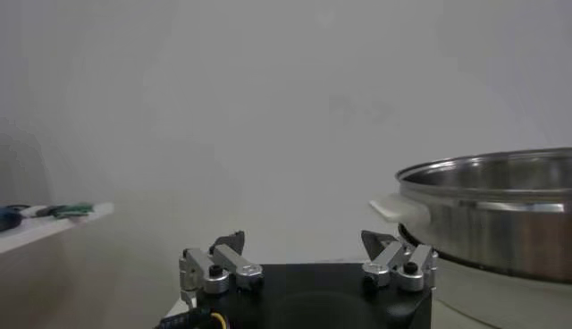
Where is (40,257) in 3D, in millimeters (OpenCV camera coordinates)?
(-595, 215, 697)

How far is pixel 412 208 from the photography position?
0.313m

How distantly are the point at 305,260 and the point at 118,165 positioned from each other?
47.9 cm

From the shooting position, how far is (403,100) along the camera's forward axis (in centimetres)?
62.9

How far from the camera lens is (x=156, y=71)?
64.0 cm

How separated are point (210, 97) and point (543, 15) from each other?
71.7 cm

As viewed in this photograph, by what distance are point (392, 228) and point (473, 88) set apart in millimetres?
346

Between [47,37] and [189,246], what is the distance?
55.8 cm

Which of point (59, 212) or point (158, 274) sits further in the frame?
point (158, 274)

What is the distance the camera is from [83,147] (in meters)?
0.665

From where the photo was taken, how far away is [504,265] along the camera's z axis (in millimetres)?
250

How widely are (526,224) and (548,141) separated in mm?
552

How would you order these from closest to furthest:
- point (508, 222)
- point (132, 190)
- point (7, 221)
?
point (508, 222) < point (7, 221) < point (132, 190)

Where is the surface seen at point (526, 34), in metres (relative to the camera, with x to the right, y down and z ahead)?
(0.497, -0.277, 0.607)

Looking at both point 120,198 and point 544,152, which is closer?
point 544,152

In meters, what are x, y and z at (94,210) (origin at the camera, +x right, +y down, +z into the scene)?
(-0.334, 0.074, 0.500)

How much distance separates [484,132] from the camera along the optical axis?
631mm

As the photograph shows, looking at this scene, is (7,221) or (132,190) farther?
(132,190)

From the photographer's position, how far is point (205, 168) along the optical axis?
2.162 feet

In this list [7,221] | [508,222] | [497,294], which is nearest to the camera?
[508,222]

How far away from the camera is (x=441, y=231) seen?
0.289 m

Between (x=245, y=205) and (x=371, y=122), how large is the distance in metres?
0.333

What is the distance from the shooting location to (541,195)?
0.227 metres
